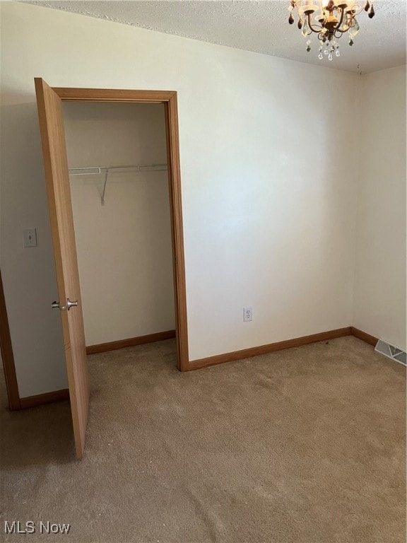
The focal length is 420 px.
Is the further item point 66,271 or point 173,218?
point 173,218

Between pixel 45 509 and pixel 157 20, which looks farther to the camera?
pixel 157 20

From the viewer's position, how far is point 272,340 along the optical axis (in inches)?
144

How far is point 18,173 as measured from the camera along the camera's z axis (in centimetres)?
258

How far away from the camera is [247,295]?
3.46 meters

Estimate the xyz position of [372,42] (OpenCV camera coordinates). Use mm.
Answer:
(1046, -1417, 2604)

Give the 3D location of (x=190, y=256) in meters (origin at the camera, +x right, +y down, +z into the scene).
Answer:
(-0.10, -0.11, 3.19)

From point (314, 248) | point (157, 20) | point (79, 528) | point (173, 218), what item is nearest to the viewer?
point (79, 528)

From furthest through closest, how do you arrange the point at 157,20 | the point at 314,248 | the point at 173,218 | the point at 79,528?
the point at 314,248 > the point at 173,218 > the point at 157,20 > the point at 79,528

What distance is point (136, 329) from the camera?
388 centimetres

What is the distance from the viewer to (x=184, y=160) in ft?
9.86

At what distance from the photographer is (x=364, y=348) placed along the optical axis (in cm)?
366

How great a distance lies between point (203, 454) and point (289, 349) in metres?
1.55

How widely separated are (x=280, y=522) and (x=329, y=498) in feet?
0.97

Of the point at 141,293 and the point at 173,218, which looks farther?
the point at 141,293

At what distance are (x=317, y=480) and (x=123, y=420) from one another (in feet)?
4.07

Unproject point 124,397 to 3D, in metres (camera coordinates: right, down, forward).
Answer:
(-0.56, 0.89, 2.99)

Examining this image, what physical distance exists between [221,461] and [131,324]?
179 centimetres

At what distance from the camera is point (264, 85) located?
3.14 m

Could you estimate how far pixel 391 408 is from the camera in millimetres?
2775

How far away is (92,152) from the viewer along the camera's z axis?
3438 millimetres

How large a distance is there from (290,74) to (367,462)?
8.87 feet

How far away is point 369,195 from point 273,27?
1690 mm
